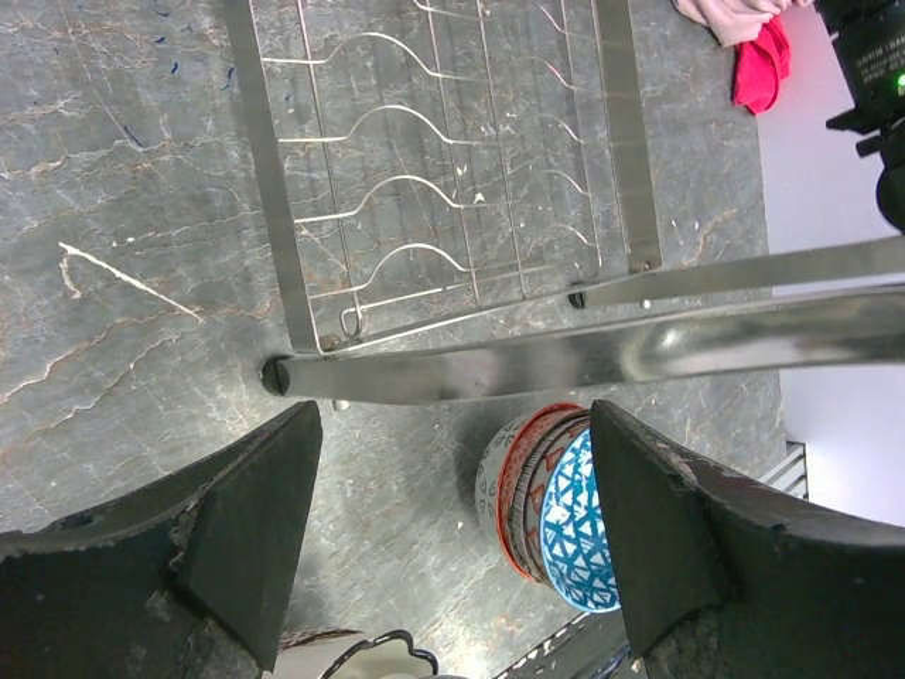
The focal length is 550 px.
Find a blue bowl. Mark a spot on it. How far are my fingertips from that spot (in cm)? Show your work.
Where the fingertips would meet: at (451, 410), depth ~ 14.9 cm
Blue bowl: at (573, 536), depth ~ 30.5 cm
Forward = object depth - fingertip depth = 30.5 - 14.9 = 15.6 cm
Right of the fingertips ~ 6.5 cm
Down from the fingertips ~ 9.1 cm
Distance = sqrt(forward**2 + right**2 + down**2) = sqrt(15.6**2 + 6.5**2 + 9.1**2) = 19.2 cm
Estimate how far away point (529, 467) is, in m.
0.321
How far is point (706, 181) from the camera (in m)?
0.615
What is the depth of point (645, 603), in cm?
10.4
